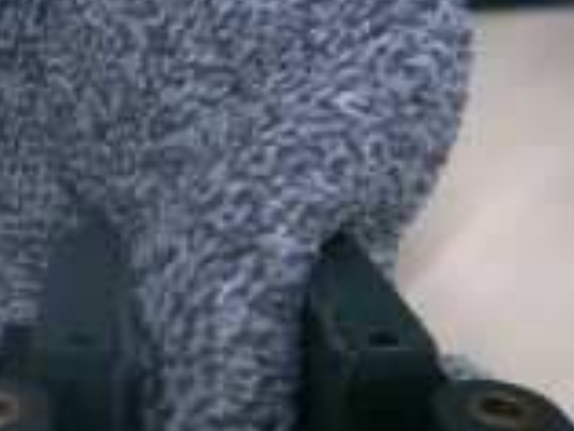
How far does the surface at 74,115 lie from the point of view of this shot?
3.5 in.
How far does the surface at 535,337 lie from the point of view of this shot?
6.2 in.
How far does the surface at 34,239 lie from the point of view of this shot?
3.5 in.
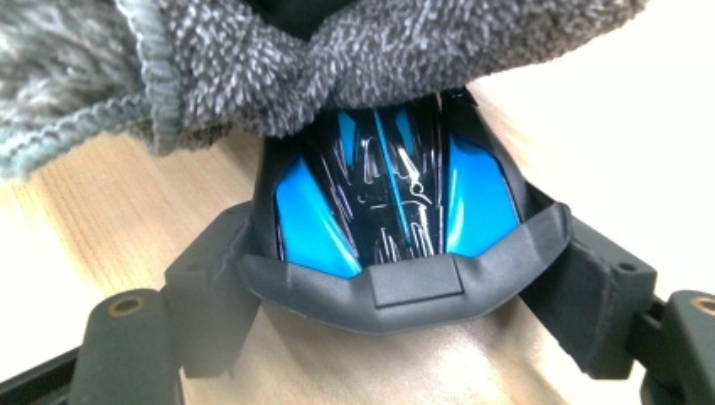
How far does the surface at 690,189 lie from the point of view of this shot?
4.7 in.
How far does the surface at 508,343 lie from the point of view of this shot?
3.8 in.
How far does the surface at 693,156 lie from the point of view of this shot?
4.9 in.
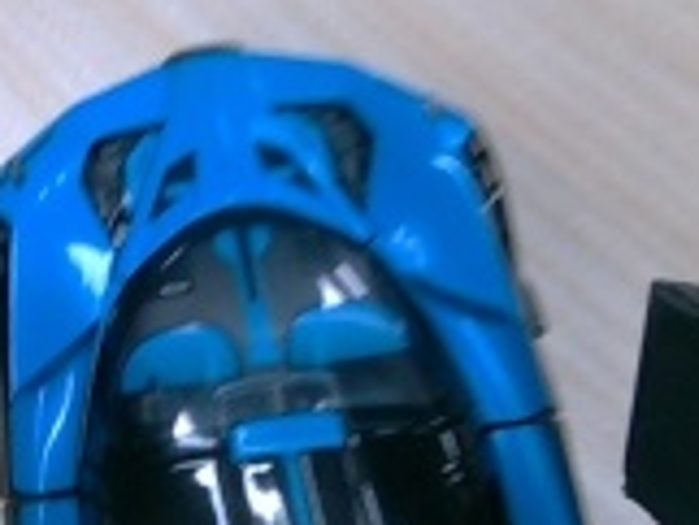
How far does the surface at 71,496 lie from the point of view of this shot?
4.0 in.
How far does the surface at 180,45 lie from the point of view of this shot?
6.1 in.
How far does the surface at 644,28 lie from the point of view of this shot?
6.4 in.
